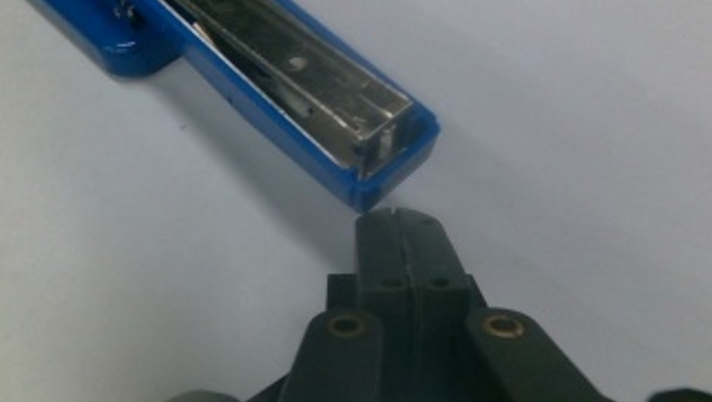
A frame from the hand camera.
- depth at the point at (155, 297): 11.6 centimetres
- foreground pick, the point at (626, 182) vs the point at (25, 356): the point at (25, 356)
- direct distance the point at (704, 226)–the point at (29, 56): 20.1 centimetres
